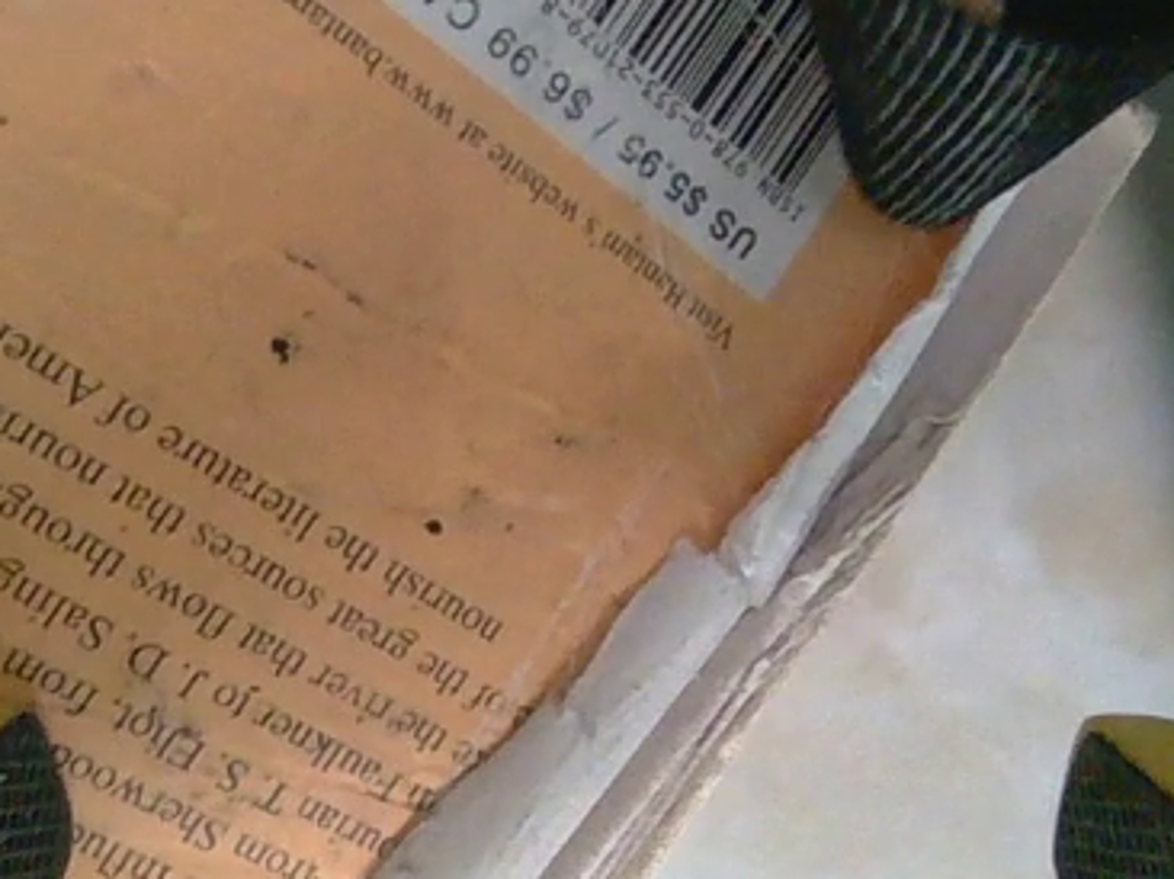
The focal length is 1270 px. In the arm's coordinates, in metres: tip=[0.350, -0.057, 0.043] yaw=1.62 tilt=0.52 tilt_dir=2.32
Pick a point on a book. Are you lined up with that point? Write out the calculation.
Book: at (178, 335)
Where the gripper would land: (483, 696)
Offset right in the picture: about -0.023 m
Offset up in the picture: about 0.032 m
Picture right, in the arm's axes = (cos(yaw), sin(yaw)) = (cos(1.62), sin(1.62)) = (-0.049, 0.999)
Picture up, in the arm's axes = (-sin(yaw), cos(yaw)) = (-0.999, -0.049)
Move = offset right * picture right + offset up * picture up = -0.023 * (-0.049, 0.999) + 0.032 * (-0.999, -0.049) = (-0.031, -0.025) m
New position = tip + move = (0.350, -0.057) + (-0.031, -0.025) = (0.319, -0.082) m
Length of the move = sqrt((-0.031)^2 + (-0.025)^2) = 0.040 m
Lined up (within 0.02 m)? 0.040 >= 0.02, so no
